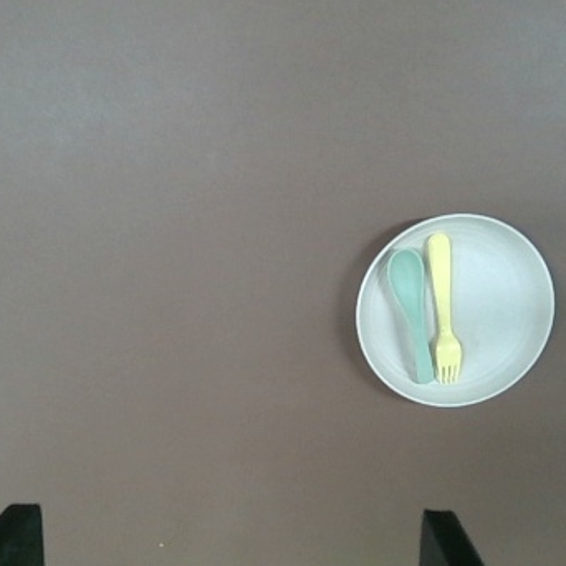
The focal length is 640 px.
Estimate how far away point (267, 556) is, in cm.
73.0
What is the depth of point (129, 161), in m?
0.63
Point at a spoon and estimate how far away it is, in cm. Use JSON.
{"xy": [406, 268], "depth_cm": 64.0}
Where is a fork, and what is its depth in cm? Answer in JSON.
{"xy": [439, 247], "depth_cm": 63.9}
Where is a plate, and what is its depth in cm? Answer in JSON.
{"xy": [502, 280], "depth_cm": 65.5}
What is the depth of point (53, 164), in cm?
62.8
